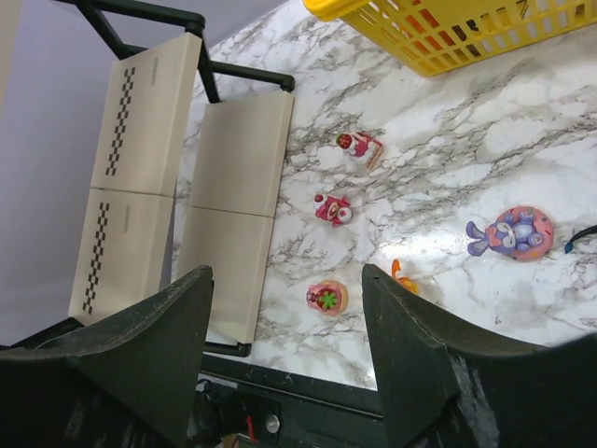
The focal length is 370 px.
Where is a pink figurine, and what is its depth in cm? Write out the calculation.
Location: (332, 209)
Edges: (315, 210), (351, 210)
Apparent size = 351 - 315 = 36 px
Real size ≈ 5.5 cm
Distance from the camera = focal length × real size / apparent size = 370 × 5.5 / 36 = 56.5 cm
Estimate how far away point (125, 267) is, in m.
0.536
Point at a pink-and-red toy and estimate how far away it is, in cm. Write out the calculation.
Location: (520, 233)
Edges: (467, 233), (553, 233)
Apparent size = 553 - 467 = 86 px
Real size ≈ 9.4 cm
Distance from the camera = focal length × real size / apparent size = 370 × 9.4 / 86 = 40.4 cm
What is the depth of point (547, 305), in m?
0.403
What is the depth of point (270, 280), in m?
0.664
